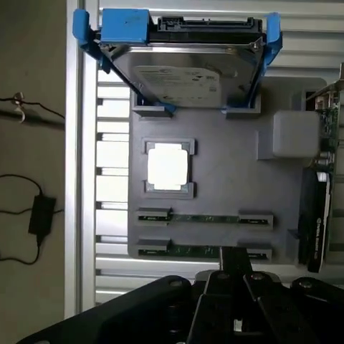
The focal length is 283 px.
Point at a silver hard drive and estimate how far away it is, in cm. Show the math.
Location: (176, 71)
Edges: (95, 59), (268, 64)
Span in the image = sqrt((268 - 95)**2 + (64 - 59)**2) = 173 px
Physical span ~ 11.2 cm
Depth = focal length * physical span / span in the image = 283 * 11.2 / 173 = 18.3 cm
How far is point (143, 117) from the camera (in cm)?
31.0
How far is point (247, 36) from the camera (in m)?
0.159
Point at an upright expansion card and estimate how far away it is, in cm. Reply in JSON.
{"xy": [315, 215], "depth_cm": 24.1}
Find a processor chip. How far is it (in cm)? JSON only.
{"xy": [168, 166], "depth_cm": 29.9}
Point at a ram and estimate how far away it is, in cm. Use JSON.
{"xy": [205, 218], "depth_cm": 31.4}
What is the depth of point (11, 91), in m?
1.219
